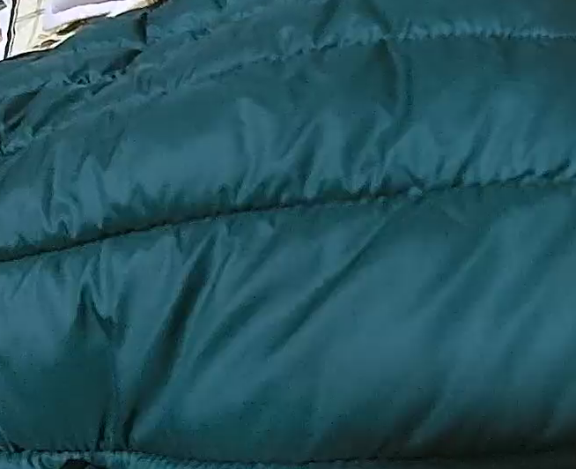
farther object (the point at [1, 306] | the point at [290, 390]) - the point at [1, 306]
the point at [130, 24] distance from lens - 21.4 cm
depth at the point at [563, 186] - 8.9 cm
